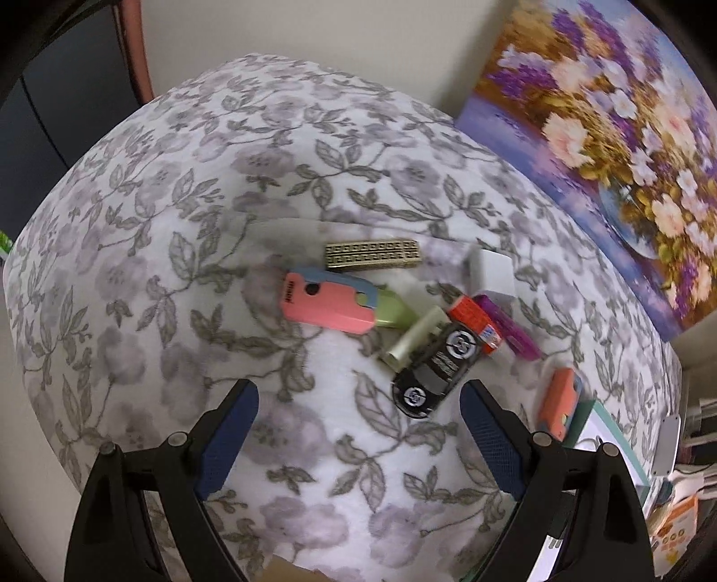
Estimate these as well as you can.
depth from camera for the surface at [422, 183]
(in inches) Somewhere near 10.9 inches.
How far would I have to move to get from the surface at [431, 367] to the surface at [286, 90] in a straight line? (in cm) About 43.6 centimeters, straight-line.
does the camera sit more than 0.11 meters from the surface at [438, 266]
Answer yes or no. yes
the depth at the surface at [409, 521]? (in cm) It's roughly 16.5 centimeters from the lens.
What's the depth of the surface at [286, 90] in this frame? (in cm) Approximately 32.0 centimeters.
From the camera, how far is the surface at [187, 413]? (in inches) Roughly 6.7 inches from the viewpoint.
